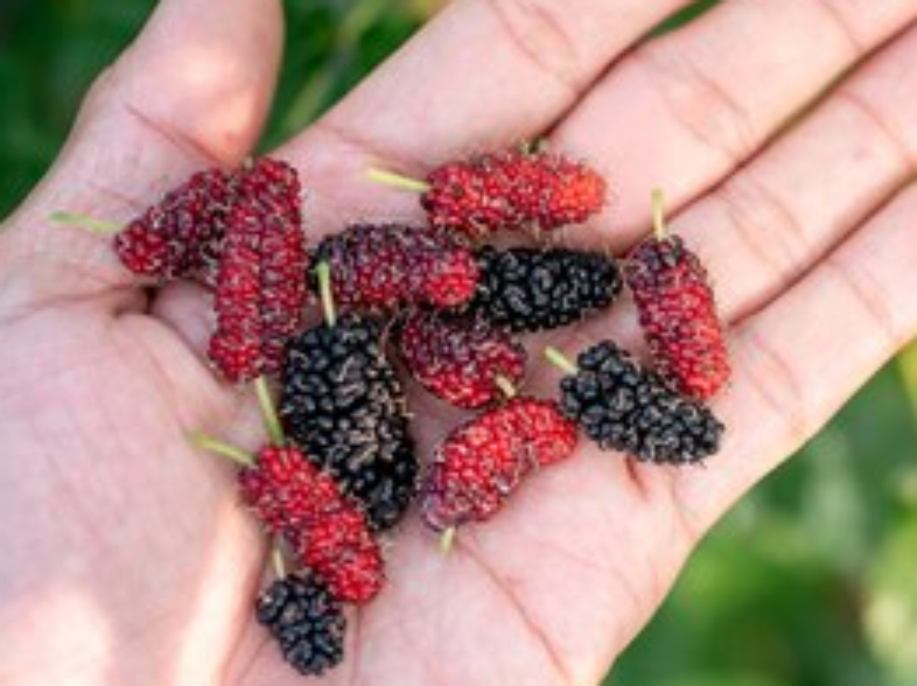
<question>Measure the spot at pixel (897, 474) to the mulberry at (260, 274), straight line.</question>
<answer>~11.9 cm</answer>
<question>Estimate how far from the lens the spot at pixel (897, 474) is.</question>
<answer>~40.0 cm</answer>
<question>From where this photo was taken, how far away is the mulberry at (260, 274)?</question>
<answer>~32.9 cm</answer>
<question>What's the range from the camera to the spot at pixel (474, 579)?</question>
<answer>~32.8 cm</answer>
